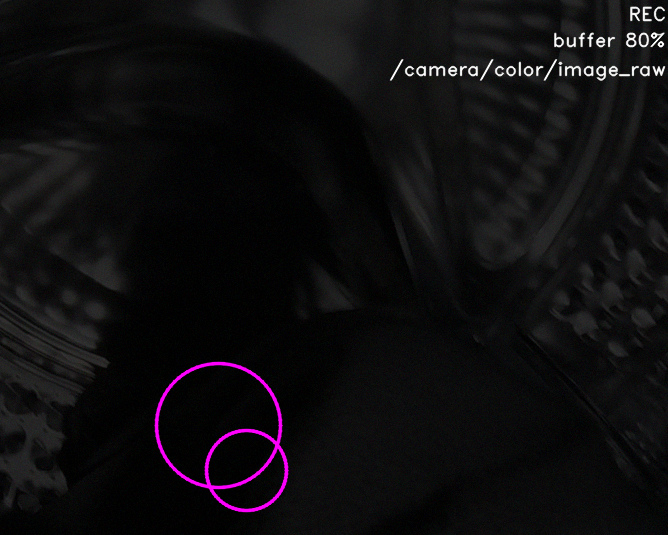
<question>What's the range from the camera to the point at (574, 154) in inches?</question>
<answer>9.7 inches</answer>
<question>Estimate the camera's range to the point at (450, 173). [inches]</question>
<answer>7.8 inches</answer>
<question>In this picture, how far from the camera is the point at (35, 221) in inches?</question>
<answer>6.2 inches</answer>
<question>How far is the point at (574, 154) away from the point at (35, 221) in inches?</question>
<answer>13.6 inches</answer>
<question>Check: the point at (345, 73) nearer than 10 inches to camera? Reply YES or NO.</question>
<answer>YES</answer>
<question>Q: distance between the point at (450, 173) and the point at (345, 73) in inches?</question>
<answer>3.0 inches</answer>
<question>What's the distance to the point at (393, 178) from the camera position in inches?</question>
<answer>7.4 inches</answer>
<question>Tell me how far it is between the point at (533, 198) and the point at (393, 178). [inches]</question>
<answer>5.3 inches</answer>
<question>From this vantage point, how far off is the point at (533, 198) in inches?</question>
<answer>10.3 inches</answer>
